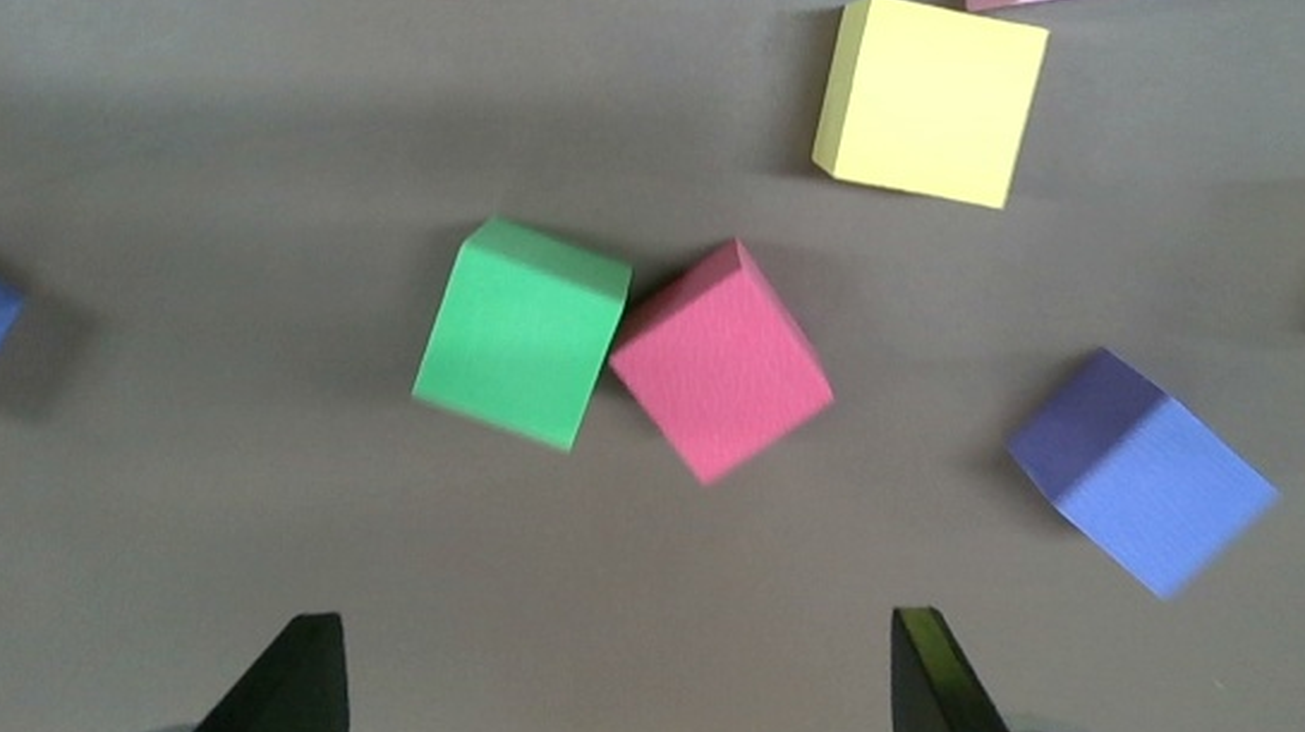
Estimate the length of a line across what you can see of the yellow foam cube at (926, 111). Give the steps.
Physical size ≈ 6.0 cm
Edge pixels: (910, 189), (948, 11)
Apparent size = √((948 − 910)² + (189 − 11)²) = 182 px
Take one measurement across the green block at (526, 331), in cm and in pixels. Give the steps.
Physical size ≈ 5.9 cm
Edge pixels: (443, 302), (603, 359)
Apparent size = √((603 − 443)² + (359 − 302)²) = 170 px
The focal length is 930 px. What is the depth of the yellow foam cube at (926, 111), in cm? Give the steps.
Distance = focal length × physical size / apparent size = 930 × 6.0 / 182 = 30.7 cm
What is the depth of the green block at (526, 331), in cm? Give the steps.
Distance = focal length × physical size / apparent size = 930 × 5.9 / 170 = 32.3 cm
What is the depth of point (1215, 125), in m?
0.37
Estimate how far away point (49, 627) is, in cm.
43.0
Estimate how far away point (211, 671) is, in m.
0.43
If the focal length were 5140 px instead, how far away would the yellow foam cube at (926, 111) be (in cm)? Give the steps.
Distance = focal length × physical size / apparent size = 5140 × 6.0 / 182 = 169.5 cm
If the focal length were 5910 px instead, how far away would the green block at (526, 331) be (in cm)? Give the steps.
Distance = focal length × physical size / apparent size = 5910 × 5.9 / 170 = 205.1 cm
